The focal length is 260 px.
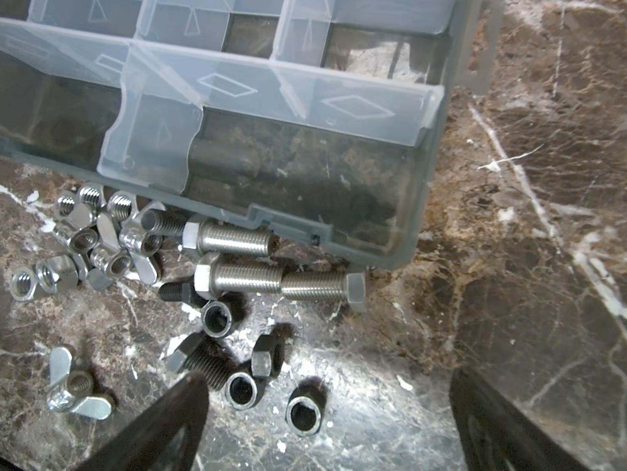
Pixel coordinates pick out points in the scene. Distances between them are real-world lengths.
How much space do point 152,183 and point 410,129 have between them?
14.7cm

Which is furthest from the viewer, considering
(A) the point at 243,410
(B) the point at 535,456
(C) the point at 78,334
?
(C) the point at 78,334

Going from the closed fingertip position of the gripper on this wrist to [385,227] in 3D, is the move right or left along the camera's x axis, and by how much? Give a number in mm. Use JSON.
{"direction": "right", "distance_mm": 37}

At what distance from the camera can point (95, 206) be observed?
7.60 inches

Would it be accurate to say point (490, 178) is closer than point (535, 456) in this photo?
No

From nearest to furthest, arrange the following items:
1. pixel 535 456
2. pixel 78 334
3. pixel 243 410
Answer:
pixel 535 456
pixel 243 410
pixel 78 334

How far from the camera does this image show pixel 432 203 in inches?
5.88

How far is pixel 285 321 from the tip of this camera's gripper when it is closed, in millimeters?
75

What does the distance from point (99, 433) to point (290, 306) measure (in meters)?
0.16

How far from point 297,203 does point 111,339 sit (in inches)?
6.37

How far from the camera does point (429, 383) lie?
14.4 centimetres

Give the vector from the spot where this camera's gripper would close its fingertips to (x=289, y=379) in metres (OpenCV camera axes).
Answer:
(-0.019, 0.033, 0.069)

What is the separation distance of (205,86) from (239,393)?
17.0 cm

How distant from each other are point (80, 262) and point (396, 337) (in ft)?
0.73

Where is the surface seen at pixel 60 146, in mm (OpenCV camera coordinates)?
(-196, -64, 218)

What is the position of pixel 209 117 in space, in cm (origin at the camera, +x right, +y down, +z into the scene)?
(-7.1, -7.6, 18.6)

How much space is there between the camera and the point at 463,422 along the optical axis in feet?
0.28

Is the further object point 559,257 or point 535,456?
point 559,257

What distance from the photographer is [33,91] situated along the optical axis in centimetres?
21.6

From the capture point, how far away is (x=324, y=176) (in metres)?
0.17

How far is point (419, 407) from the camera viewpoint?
14.4 cm

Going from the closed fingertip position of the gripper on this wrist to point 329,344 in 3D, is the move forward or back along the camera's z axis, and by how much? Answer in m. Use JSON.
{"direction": "forward", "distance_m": 0.064}

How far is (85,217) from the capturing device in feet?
0.62

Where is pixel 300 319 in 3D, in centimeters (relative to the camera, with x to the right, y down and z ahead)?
(-0.7, 4.8, 16.4)

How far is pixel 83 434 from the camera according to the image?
0.20m

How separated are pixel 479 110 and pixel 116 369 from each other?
28.4 centimetres

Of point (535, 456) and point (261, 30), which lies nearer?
point (535, 456)
